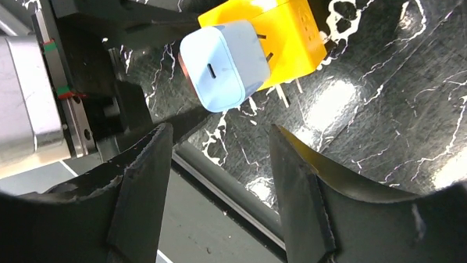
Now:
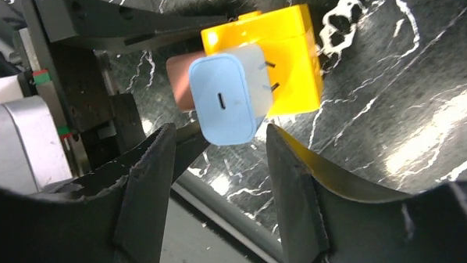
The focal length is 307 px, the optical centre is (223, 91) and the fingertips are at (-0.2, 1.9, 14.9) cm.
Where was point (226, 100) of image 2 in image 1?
[216, 69]
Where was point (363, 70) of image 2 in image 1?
[371, 55]
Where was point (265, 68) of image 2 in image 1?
[257, 41]
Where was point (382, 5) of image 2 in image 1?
out of view
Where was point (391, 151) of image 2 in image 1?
[405, 137]
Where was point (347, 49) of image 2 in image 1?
[353, 35]
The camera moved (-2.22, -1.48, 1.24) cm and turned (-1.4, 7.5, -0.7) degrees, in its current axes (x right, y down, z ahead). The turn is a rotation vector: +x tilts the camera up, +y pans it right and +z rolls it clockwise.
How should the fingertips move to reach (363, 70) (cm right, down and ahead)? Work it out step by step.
In image 1: (371, 55)
Lens distortion: small
Without the rotation = (371, 55) rotated by (1.4, -7.5, 0.7) degrees = (325, 51)
Parallax in x = 325 - 363 = -38 px
Pixels from centre = 325 - 223 = 102 px
Depth = (focal length * move right - pixels from centre * move ahead) / parallax = (307 * (-2.22) - 102 * 1.24) / (-38) = (-681.54 - 126.48) / (-38) = -808.02 / (-38) = 21.3 cm
Right of the camera = (x - centre x) * depth / focal length = (363 - 223) * 21.3 / 307 = 9.7 cm
Down from the camera = (y - centre y) * depth / focal length = (70 - 91) * 21.3 / 307 = -1.5 cm
From the fingertips = (right, down, depth) - fingertips = (9.7, -1.5, 21.3) - (-0.2, 1.9, 14.9) = (9.9, -3.4, 6.4) cm
Between the fingers? no
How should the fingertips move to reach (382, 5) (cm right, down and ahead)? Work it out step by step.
In image 1: out of view, so can't triangulate
Depth ~ 19.6 cm
Right of the camera = (x - centre x) * depth / focal length = (382 - 223) * 19.6 / 307 = 10.2 cm
Down from the camera = (y - centre y) * depth / focal length = (5 - 91) * 19.6 / 307 = -5.5 cm
From the fingertips = (right, down, depth) - fingertips = (10.2, -5.5, 19.6) - (-0.2, 1.9, 14.9) = (10.4, -7.4, 4.7) cm
Between the fingers? no
